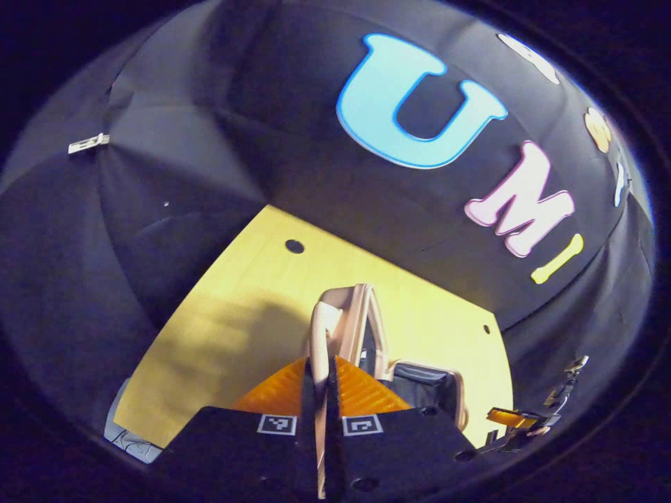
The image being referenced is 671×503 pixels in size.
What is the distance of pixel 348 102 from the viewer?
12.87 inches

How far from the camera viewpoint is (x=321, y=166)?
47.4cm

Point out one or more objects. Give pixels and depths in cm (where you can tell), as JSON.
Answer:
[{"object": "yellow wooden table", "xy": [224, 335], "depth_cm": 33.4}, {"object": "suitcase lid", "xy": [363, 314]}]

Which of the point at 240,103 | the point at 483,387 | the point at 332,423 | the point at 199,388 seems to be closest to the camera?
the point at 332,423

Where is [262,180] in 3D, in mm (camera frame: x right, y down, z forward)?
(-190, -214, 541)

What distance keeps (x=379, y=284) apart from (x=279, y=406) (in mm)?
598

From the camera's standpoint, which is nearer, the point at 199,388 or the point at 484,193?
the point at 199,388

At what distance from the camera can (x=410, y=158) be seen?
1.321 ft

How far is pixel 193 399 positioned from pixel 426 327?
624 millimetres

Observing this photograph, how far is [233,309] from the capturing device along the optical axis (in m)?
0.38

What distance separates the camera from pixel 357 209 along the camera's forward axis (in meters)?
0.56

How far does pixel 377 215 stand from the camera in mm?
562

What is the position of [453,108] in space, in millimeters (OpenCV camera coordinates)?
(222, -297, 286)

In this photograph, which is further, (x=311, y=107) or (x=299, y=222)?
(x=299, y=222)

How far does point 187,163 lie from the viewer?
0.42 meters

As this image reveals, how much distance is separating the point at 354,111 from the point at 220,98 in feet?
0.99

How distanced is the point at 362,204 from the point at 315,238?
0.20m

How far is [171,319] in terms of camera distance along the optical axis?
0.976 ft
